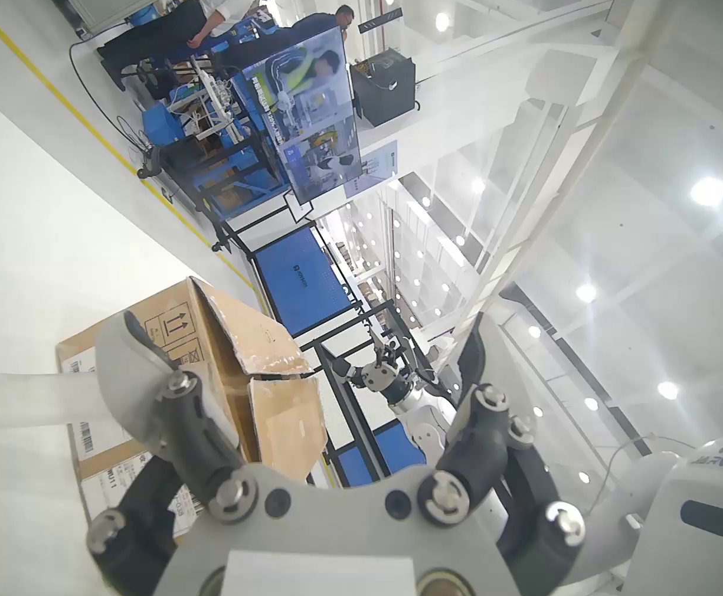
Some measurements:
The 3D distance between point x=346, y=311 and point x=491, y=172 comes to 5.9 m.
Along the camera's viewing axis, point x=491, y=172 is 7.2 m out.
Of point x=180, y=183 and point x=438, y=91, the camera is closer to point x=180, y=183.
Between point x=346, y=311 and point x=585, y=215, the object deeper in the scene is point x=585, y=215.
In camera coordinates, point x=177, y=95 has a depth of 3.1 m.
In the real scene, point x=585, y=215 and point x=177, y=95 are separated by 8.4 m, point to point.
